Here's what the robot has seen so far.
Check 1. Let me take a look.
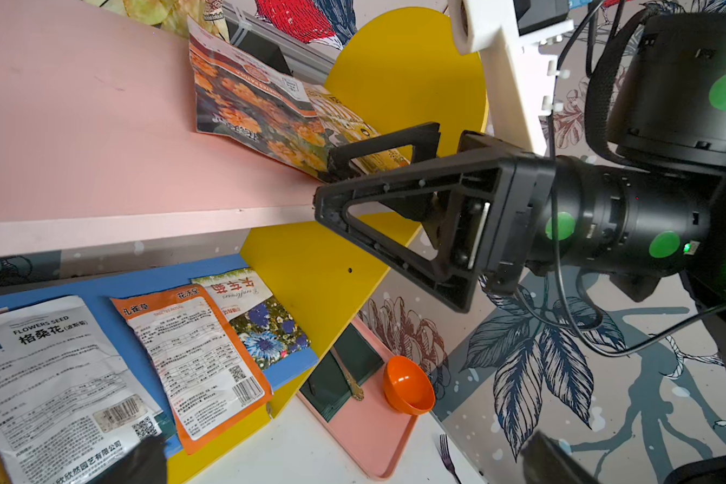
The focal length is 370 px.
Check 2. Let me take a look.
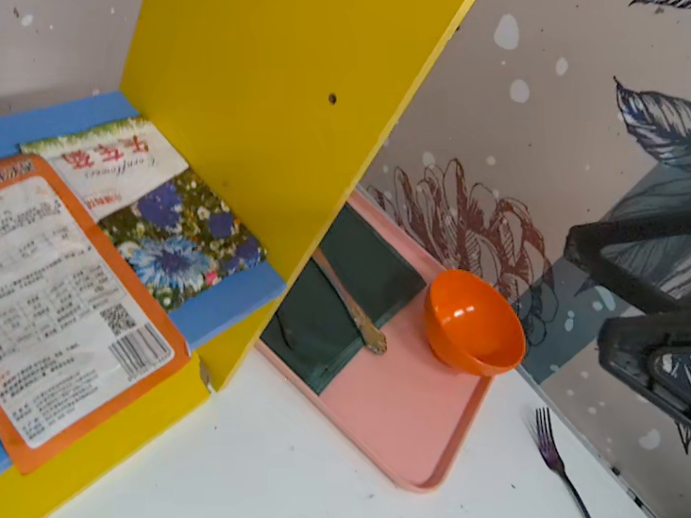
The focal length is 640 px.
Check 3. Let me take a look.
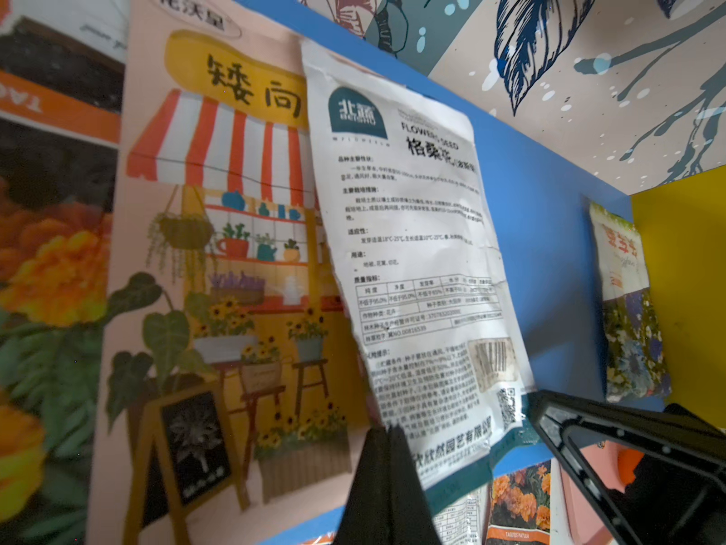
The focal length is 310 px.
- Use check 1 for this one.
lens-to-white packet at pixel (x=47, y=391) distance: 292 mm
